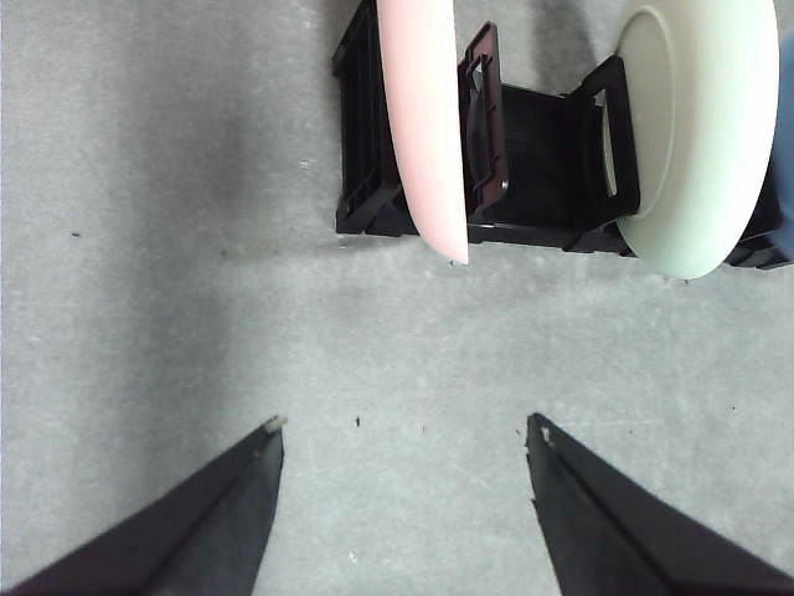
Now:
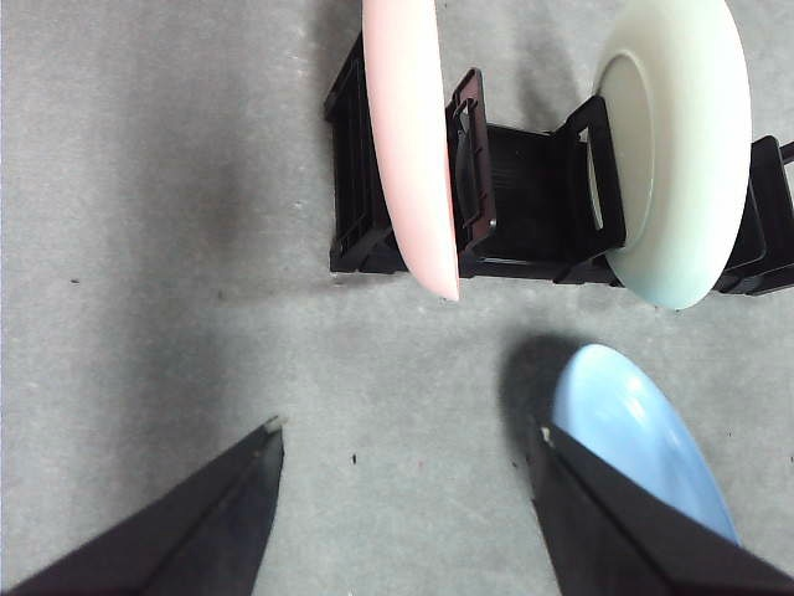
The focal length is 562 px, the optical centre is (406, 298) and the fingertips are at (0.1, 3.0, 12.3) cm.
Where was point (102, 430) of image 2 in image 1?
[104, 386]
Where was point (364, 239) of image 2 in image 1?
[371, 199]
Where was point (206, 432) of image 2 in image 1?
[209, 391]
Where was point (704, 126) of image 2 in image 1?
[728, 86]
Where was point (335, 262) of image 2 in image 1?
[341, 223]
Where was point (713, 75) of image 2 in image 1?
[741, 33]
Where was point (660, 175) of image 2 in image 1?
[679, 139]
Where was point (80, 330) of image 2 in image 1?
[81, 285]
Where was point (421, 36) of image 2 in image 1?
out of view
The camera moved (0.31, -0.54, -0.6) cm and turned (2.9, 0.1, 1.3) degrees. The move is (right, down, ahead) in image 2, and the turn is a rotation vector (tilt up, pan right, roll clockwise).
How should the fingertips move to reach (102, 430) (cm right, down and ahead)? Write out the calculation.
In image 1: (104, 386)
Lens distortion: small
With the camera's turn undone = (104, 386) rotated by (-2.9, -0.1, -1.3) degrees = (102, 422)
Disparity in y = 422 - 430 = -8 px, too small to triangulate
Depth ~ 28.8 cm
Right of the camera = (x - centre x) * depth / focal length = (102 - 406) * 28.8 / 562 = -15.6 cm
Down from the camera = (y - centre y) * depth / focal length = (430 - 298) * 28.8 / 562 = 6.8 cm
From the fingertips = (right, down, depth) - fingertips = (-15.6, 6.8, 28.8) - (0.1, 3.0, 12.3) = (-15.7, 3.8, 16.5) cm
Between the fingers? no
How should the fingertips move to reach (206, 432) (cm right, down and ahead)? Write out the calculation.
In image 1: (209, 391)
Lens distortion: small
With the camera's turn undone = (209, 391) rotated by (-2.9, -0.1, -1.3) degrees = (208, 425)
Disparity in y = 425 - 432 = -7 px, too small to triangulate
Depth ~ 30.7 cm
Right of the camera = (x - centre x) * depth / focal length = (206 - 406) * 30.7 / 562 = -10.9 cm
Down from the camera = (y - centre y) * depth / focal length = (432 - 298) * 30.7 / 562 = 7.3 cm
From the fingertips = (right, down, depth) - fingertips = (-10.9, 7.3, 30.7) - (0.1, 3.0, 12.3) = (-11.0, 4.3, 18.4) cm
Between the fingers? no
